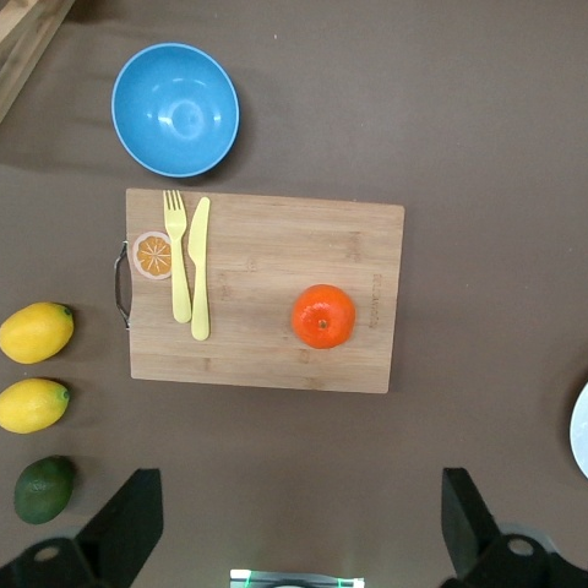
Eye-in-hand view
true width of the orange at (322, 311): 71 millimetres
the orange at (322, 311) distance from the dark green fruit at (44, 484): 413 millimetres
